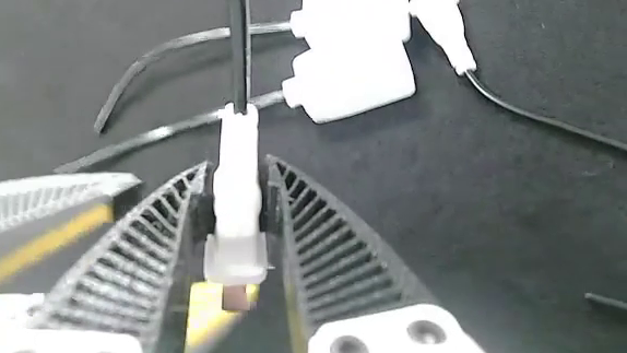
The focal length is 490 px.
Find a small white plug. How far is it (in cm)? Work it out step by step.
Position in the image: (434, 3)
Endpoints: (421, 25), (461, 15)
Span in the image = √((461 - 421)² + (25 - 15)²) = 41 px
Physical span ≈ 1.7 cm
Distance from the camera = focal length × physical span / span in the image = 490 × 1.7 / 41 = 20.3 cm
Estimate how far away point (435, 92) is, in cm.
22.2
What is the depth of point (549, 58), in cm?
20.9
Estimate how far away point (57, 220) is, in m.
0.181
